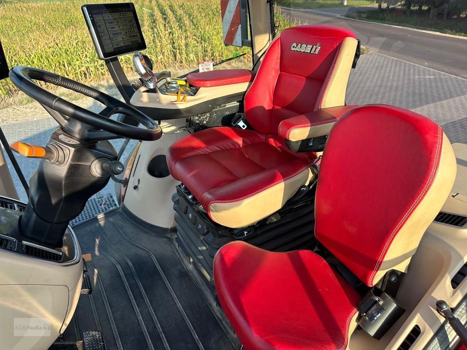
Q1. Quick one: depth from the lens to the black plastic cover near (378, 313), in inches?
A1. 42.0 inches or so.

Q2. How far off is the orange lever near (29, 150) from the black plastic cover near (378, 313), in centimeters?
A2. Looks like 92.2 centimeters.

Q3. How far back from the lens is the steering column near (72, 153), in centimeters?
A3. Close to 117.9 centimeters.

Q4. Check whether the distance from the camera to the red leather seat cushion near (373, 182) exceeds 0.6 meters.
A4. Yes.

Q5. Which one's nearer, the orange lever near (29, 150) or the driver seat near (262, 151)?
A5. It looks like the orange lever is nearer.

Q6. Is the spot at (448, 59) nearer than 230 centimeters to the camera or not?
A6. Yes.

